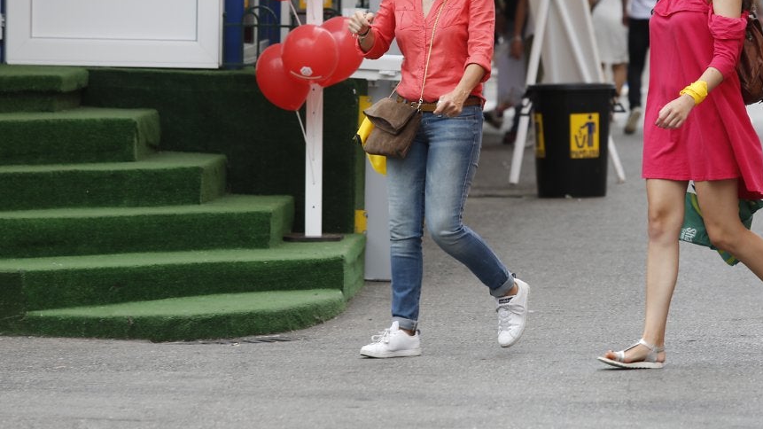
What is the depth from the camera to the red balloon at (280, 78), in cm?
1482.8
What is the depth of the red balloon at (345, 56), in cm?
1453.1
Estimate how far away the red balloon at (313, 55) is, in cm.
1426.6
